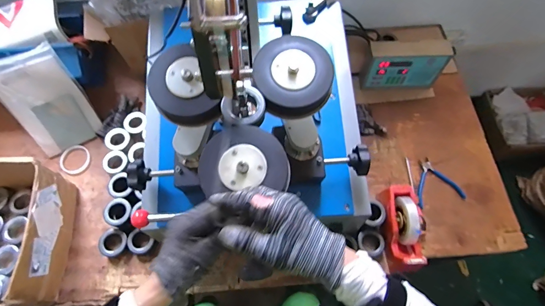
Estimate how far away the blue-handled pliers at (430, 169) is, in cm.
90.2
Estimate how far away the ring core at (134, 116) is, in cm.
94.0
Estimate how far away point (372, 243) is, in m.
0.80
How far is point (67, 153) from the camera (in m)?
0.94
